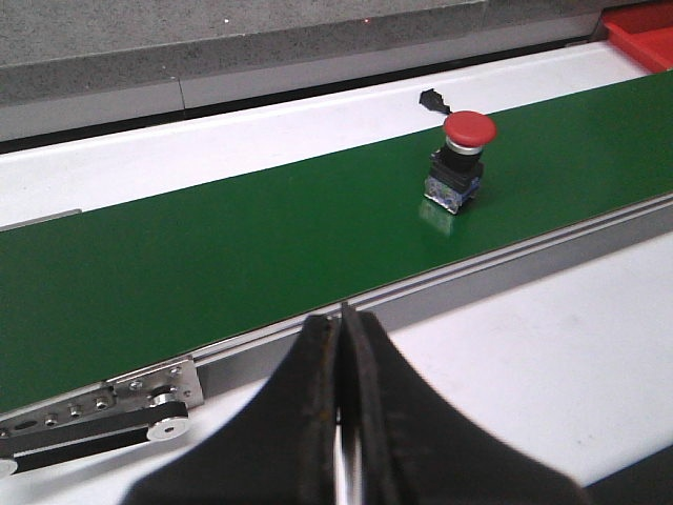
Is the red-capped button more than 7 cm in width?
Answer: no
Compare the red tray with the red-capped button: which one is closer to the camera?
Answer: the red-capped button
